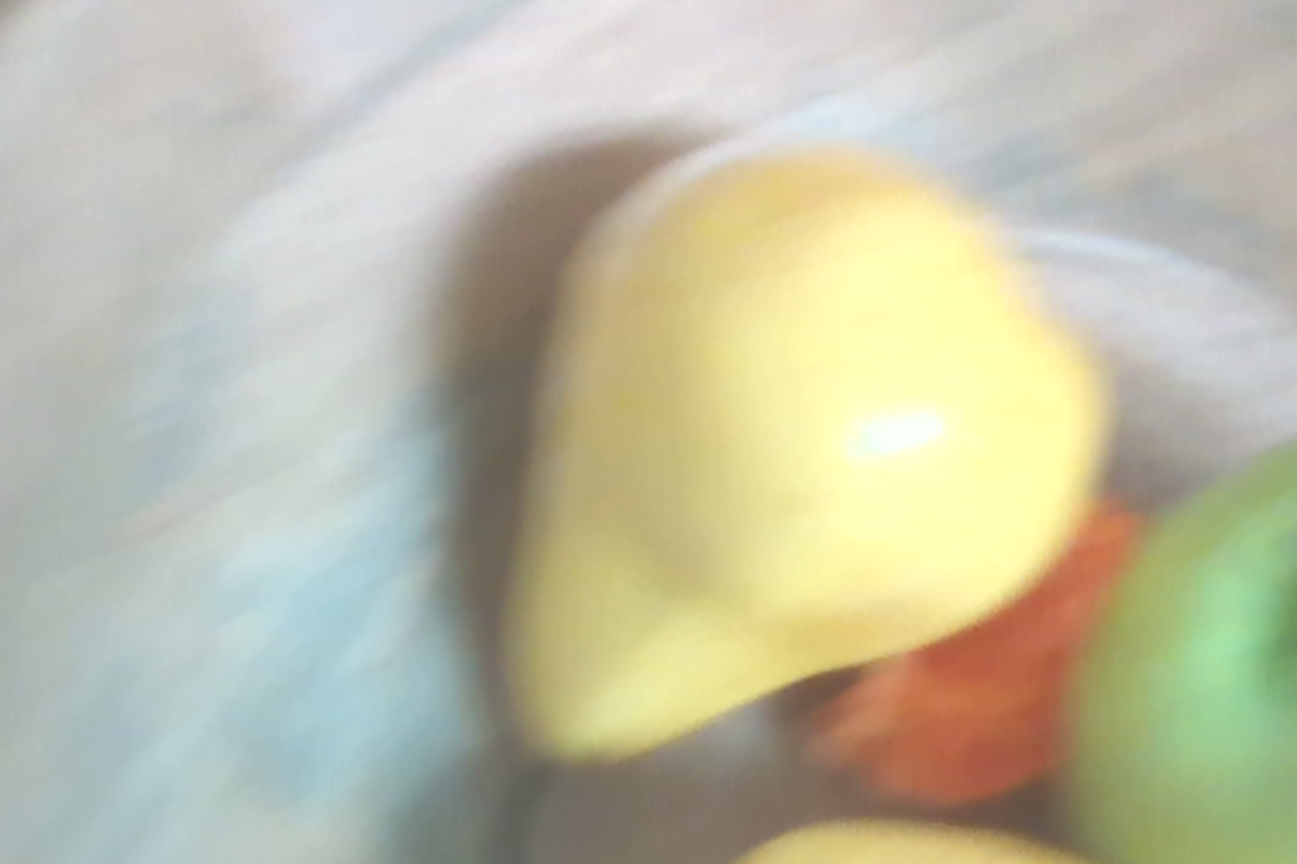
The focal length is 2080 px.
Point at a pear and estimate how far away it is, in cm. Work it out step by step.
Position in the image: (792, 445)
Opposite edges: (671, 175), (852, 661)
Size in the image = √((852 - 671)² + (661 - 175)²) = 519 px
Physical size ≈ 6.7 cm
Distance = focal length × physical size / size in the image = 2080 × 6.7 / 519 = 26.9 cm
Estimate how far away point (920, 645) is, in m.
0.290
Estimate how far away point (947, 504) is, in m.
0.253
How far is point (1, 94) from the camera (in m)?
0.246
